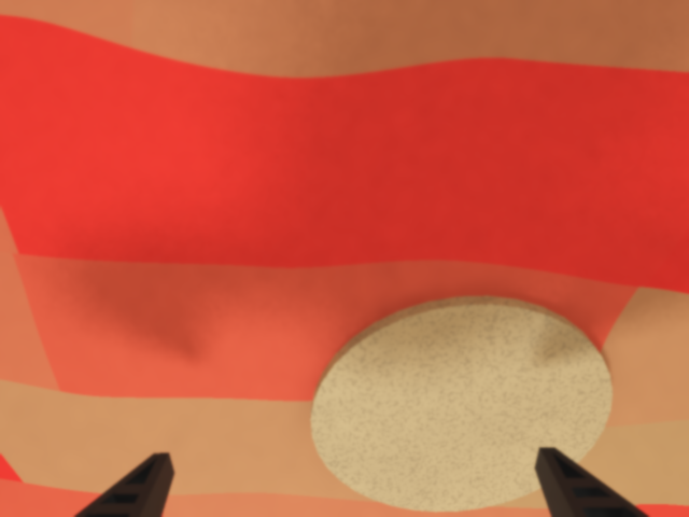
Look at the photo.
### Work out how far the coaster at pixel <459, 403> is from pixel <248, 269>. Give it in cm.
7.7

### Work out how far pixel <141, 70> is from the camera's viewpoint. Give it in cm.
10.4

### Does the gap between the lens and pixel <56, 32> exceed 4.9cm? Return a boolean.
true

